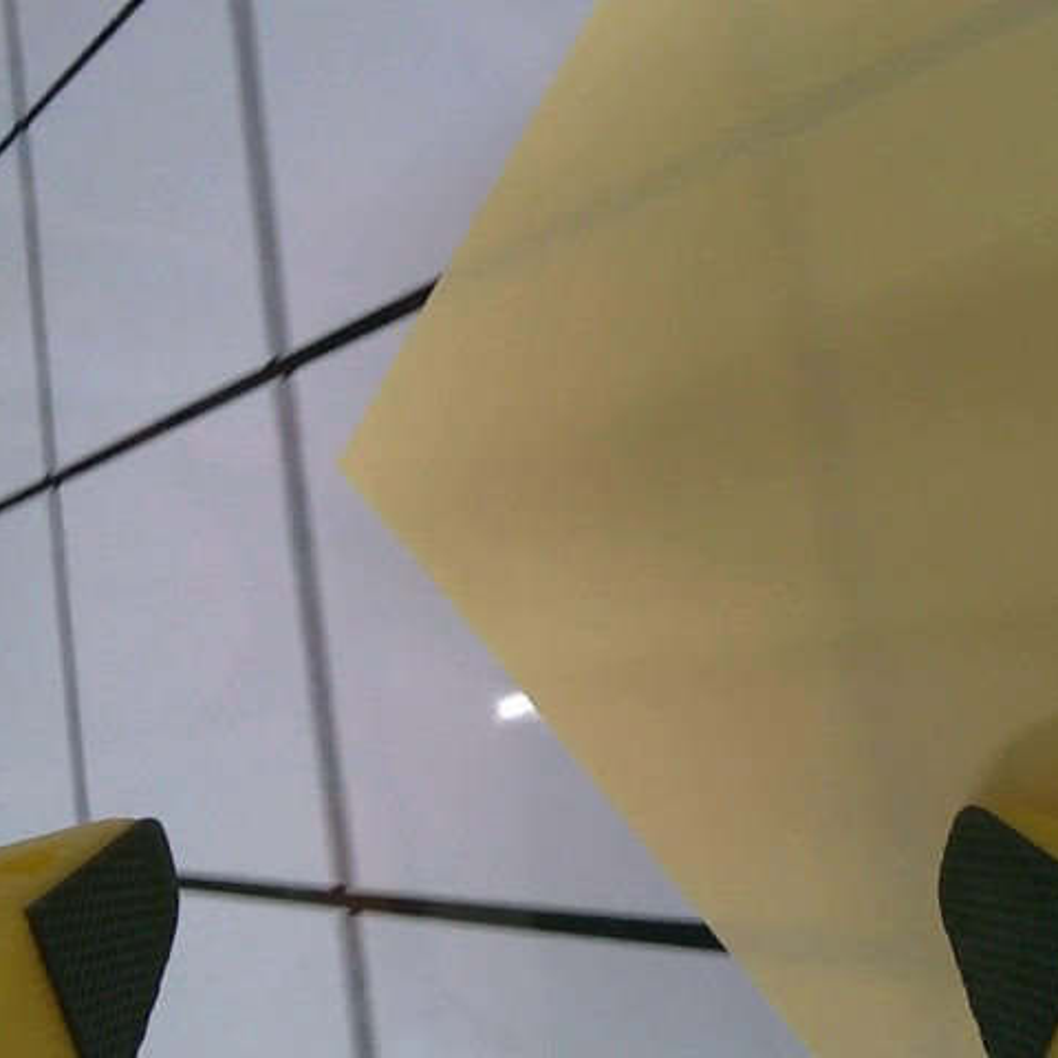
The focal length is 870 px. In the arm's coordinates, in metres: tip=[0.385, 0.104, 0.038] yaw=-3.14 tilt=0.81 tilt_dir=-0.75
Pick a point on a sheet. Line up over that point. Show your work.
Sheet: at (871, 441)
Spot straight below the gripper: (687, 804)
Error right in the image ≈ 0.026 m
Error up in the image ≈ 0.045 m
Image right, in the arm's axes = (cos(yaw), sin(yaw)) = (cos(-3.14), sin(-3.14)) = (-1.000, -0.002)
Image up, in the arm's axes = (-sin(yaw), cos(yaw)) = (0.002, -1.000)
Move = error right * image right + error up * image up = 0.026 * (-1.000, -0.002) + 0.045 * (0.002, -1.000) = (-0.026, -0.045) m
New position = tip + move = (0.385, 0.104) + (-0.026, -0.045) = (0.359, 0.059) m
Distance to move = sqrt((-0.026)^2 + (-0.045)^2) = 0.052 m
Already lined up (within 0.02 m)? 0.052 >= 0.02, so no
